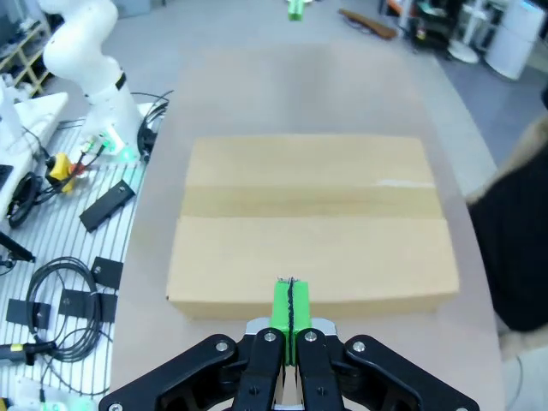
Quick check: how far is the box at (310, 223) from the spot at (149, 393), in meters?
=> 0.310 m.
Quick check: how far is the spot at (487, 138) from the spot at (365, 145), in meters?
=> 2.001 m.
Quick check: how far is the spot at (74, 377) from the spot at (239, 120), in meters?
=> 0.645 m.
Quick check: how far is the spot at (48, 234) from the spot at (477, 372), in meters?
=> 0.963 m.
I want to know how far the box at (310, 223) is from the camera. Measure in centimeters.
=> 37.0 cm.
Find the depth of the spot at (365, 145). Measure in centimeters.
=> 43.5 cm.
